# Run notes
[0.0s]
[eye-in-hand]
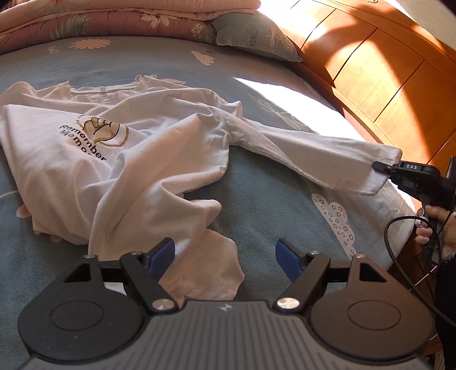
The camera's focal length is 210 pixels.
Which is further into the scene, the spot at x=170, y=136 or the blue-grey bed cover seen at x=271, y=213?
the blue-grey bed cover seen at x=271, y=213

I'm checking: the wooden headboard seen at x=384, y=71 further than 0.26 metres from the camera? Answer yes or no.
yes

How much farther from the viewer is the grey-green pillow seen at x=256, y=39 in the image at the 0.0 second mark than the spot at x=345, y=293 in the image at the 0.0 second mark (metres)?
0.650 metres

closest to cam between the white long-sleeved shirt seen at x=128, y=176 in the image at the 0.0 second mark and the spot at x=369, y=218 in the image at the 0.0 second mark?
the white long-sleeved shirt seen at x=128, y=176 in the image at the 0.0 second mark

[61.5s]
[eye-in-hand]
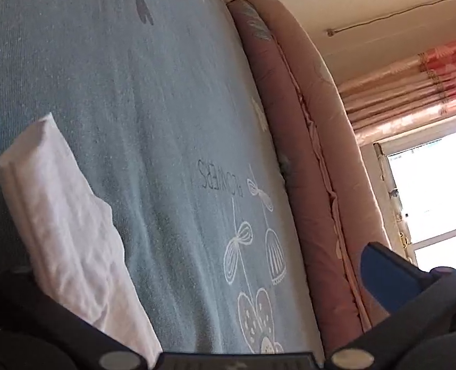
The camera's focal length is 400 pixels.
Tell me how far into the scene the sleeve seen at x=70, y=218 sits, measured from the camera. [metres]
0.120 metres

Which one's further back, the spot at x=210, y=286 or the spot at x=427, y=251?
the spot at x=427, y=251

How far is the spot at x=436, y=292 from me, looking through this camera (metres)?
0.080 metres

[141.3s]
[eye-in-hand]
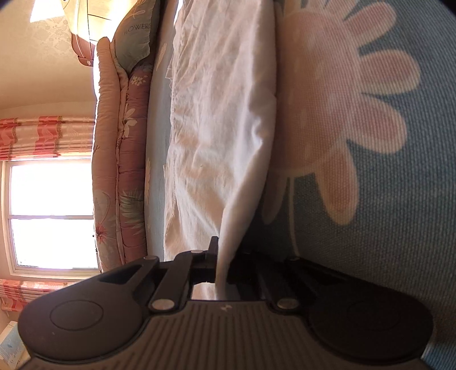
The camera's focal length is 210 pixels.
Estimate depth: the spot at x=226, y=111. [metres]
0.139 metres

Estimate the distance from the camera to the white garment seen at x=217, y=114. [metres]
0.150 metres

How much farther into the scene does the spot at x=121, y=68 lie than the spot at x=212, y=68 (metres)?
0.520 metres

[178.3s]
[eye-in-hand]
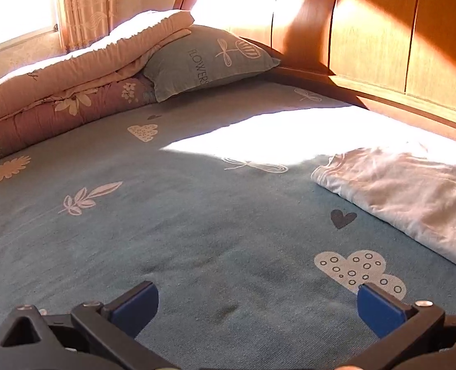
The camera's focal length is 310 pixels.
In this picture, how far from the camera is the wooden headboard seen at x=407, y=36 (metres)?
0.631 metres

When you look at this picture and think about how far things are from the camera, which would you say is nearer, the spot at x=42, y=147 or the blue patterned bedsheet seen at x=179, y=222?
the blue patterned bedsheet seen at x=179, y=222

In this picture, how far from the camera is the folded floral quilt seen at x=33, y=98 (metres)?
0.758 metres

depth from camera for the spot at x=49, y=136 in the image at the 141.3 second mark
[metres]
1.506 metres

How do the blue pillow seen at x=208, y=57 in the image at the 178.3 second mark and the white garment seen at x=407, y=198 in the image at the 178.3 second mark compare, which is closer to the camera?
the white garment

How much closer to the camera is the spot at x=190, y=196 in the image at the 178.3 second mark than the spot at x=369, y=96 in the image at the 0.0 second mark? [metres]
0.157 metres

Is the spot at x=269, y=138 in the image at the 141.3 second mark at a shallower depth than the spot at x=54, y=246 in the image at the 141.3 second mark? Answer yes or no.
yes

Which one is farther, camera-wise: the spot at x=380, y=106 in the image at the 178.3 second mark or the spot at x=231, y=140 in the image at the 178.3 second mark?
the spot at x=380, y=106 in the image at the 178.3 second mark

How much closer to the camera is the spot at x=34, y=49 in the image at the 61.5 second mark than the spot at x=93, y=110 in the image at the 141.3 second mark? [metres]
1.568 metres

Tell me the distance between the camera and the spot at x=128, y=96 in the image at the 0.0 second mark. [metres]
0.328 metres

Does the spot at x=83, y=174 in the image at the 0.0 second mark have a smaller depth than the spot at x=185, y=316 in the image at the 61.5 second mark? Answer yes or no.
yes

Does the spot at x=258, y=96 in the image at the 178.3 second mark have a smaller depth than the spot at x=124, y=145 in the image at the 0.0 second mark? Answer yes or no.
no

